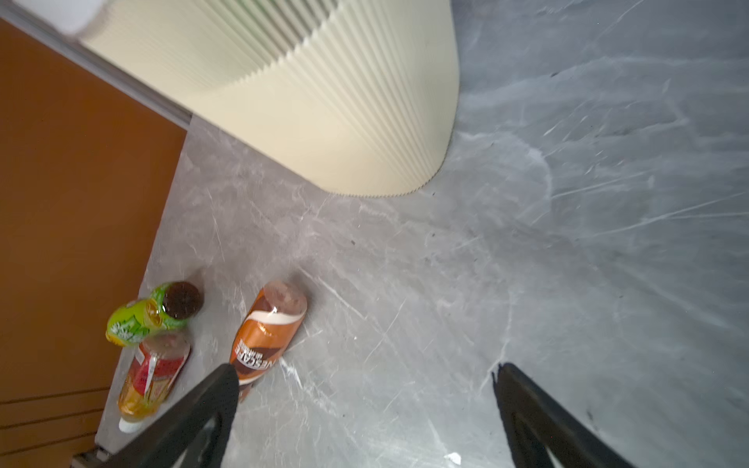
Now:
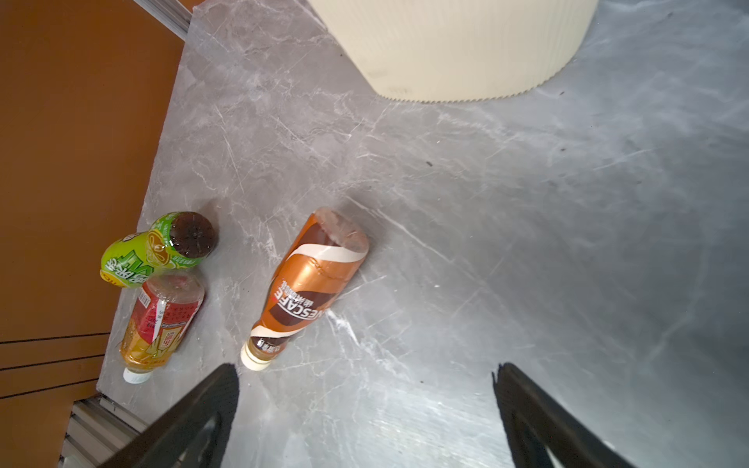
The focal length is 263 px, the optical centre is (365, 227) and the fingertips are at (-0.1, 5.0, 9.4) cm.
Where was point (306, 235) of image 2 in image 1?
[257, 304]
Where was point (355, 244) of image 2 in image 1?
[293, 309]
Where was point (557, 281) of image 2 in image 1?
[429, 332]
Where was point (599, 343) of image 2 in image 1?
[452, 378]
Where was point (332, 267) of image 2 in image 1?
[275, 328]
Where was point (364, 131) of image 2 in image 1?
[311, 215]
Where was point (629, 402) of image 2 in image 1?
[469, 422]
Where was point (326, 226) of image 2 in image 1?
[270, 296]
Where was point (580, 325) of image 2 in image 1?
[442, 365]
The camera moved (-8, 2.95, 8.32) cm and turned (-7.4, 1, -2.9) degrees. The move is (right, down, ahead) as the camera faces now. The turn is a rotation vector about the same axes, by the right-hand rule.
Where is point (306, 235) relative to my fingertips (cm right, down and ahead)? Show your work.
Same point in image 1: (257, 304)
Lens distortion: small
Corrected for the turn = (257, 304) rotated by (7.4, -1, 2.9) degrees = (252, 263)
Disparity in x = 252 - 306 = -54 px
Pixels from centre = 252 - 365 = -113 px
Depth = (focal length · move right - pixels from centre · move ahead) / disparity = (263 · (-8) - (-113) · 8.32) / (-54) = (-2104 - (-940.16)) / (-54) = -1163.84 / (-54) = 21.6 cm
Right of the camera = (x - centre x) · depth / focal length = (306 - 365) · 21.6 / 263 = -4.8 cm
Down from the camera = (y - centre y) · depth / focal length = (235 - 227) · 21.6 / 263 = 0.7 cm
Offset = (right, down, depth) - fingertips = (-4.8, 0.7, 21.6) - (-0.1, 5.0, 9.4) = (-4.7, -4.3, 12.2) cm
Between the fingers? no
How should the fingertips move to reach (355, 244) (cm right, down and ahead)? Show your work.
Same point in image 1: (293, 309)
Lens distortion: small
Corrected for the turn = (293, 309) rotated by (7.4, -1, 2.9) degrees = (287, 270)
Disparity in x = 287 - 355 = -68 px
Pixels from centre = 287 - 365 = -78 px
Depth = (focal length · move right - pixels from centre · move ahead) / disparity = (263 · (-8) - (-78) · 8.32) / (-68) = (-2104 - (-648.96)) / (-68) = -1455.04 / (-68) = 21.4 cm
Right of the camera = (x - centre x) · depth / focal length = (355 - 365) · 21.4 / 263 = -0.8 cm
Down from the camera = (y - centre y) · depth / focal length = (244 - 227) · 21.4 / 263 = 1.4 cm
Offset = (right, down, depth) - fingertips = (-0.8, 1.4, 21.4) - (-0.1, 5.0, 9.4) = (-0.7, -3.6, 12.0) cm
Between the fingers? no
